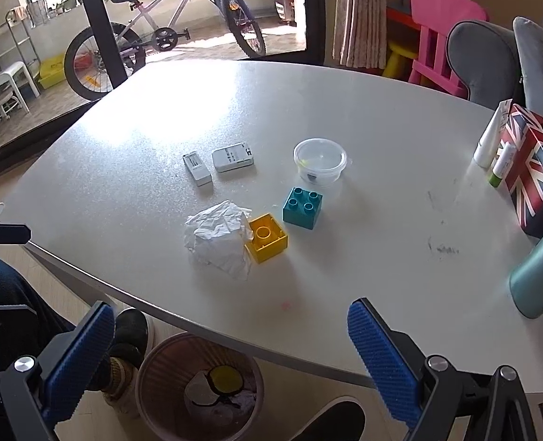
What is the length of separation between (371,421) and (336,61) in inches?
63.01

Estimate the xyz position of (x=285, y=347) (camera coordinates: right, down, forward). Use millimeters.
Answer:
(13, 99, 213)

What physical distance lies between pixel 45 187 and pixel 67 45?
2803mm

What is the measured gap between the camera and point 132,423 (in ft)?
1.635

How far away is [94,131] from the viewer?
0.433 m

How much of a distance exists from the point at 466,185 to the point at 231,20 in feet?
5.044

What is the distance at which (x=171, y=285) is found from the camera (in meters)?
0.248

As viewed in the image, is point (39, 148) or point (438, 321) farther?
point (39, 148)

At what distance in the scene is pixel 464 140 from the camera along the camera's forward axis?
382mm

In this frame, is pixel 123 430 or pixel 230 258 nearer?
pixel 230 258

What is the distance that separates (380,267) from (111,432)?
0.695m

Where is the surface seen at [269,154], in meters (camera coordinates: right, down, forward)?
(-0.002, -0.082, 0.358)

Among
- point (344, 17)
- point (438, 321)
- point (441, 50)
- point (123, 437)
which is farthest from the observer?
point (344, 17)

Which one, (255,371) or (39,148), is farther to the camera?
(39,148)

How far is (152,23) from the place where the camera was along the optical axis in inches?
48.89

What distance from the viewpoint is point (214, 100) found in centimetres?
45.7

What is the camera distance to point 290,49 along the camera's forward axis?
69.69 inches

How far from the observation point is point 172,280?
0.824 feet

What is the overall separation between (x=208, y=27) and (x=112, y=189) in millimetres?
2702

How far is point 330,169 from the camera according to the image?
301 mm

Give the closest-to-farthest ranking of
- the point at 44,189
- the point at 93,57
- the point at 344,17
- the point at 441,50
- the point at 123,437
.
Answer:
1. the point at 44,189
2. the point at 123,437
3. the point at 441,50
4. the point at 344,17
5. the point at 93,57

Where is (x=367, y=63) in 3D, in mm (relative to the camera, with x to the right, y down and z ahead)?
(514, -793, 1272)

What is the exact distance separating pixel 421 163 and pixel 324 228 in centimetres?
18.1
